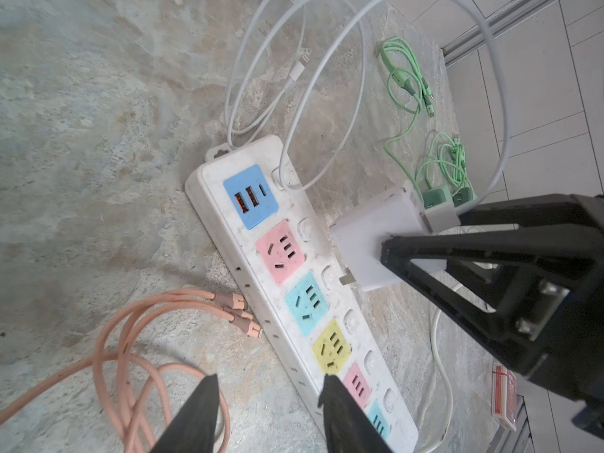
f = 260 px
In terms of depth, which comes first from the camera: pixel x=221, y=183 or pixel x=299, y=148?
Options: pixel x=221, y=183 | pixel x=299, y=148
pixel x=221, y=183
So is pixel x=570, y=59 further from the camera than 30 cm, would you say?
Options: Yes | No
Yes
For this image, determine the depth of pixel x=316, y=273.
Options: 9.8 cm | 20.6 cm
20.6 cm
